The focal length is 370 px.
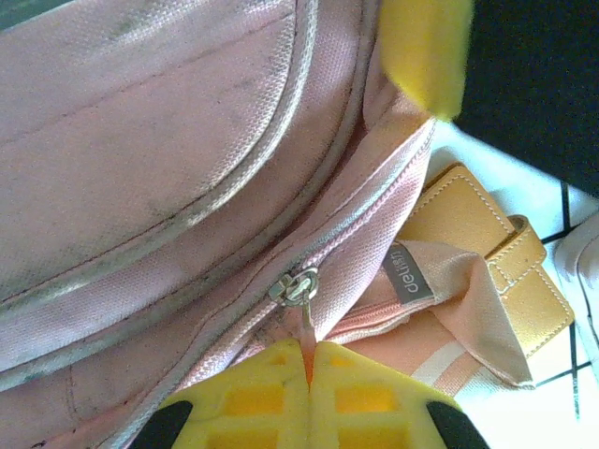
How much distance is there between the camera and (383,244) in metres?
0.108

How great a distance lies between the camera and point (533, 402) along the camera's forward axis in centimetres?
22.7

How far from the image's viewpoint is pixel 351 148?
11.5 cm

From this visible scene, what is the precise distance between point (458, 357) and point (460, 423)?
0.075m

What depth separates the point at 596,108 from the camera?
0.169ft

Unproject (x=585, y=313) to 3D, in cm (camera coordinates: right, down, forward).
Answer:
(15.6, 4.7, 19.9)

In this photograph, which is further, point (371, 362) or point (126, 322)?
point (126, 322)

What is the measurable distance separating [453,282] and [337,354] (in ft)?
0.214

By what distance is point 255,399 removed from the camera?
0.237 feet

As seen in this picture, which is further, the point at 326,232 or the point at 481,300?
the point at 481,300

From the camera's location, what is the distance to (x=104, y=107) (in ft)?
0.307

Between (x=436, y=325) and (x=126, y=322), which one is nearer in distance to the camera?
(x=126, y=322)

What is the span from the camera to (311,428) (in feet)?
0.187

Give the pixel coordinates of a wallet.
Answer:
(487,253)

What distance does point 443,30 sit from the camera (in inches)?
2.41

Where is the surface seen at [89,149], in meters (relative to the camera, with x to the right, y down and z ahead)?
(-0.053, -0.020, 0.094)

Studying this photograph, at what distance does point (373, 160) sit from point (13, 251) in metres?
0.097

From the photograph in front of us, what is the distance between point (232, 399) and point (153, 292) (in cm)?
5.1
